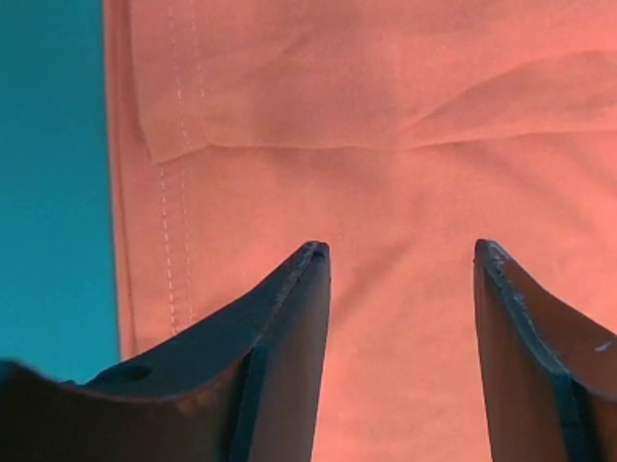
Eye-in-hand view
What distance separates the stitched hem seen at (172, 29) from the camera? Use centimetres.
17.8
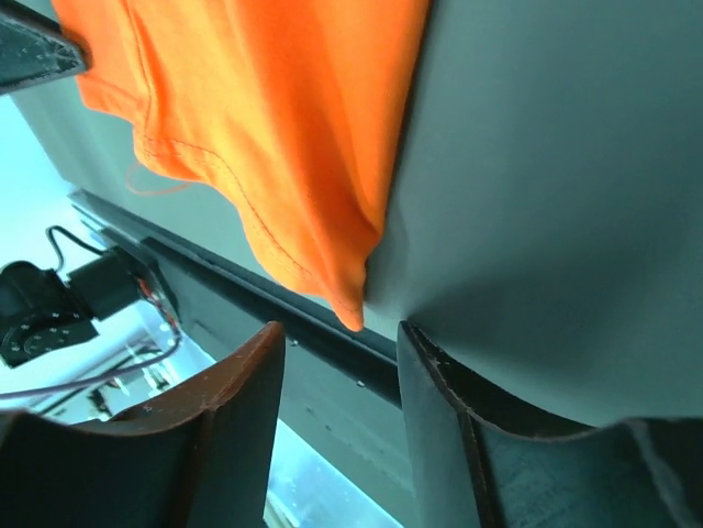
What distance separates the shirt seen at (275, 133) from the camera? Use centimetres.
11.0
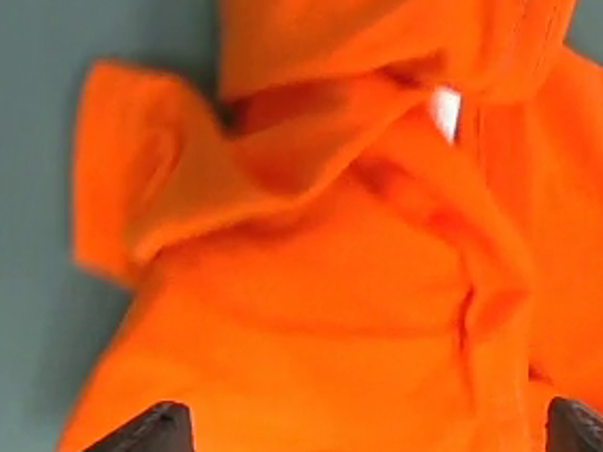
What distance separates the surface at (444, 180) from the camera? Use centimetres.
23.4
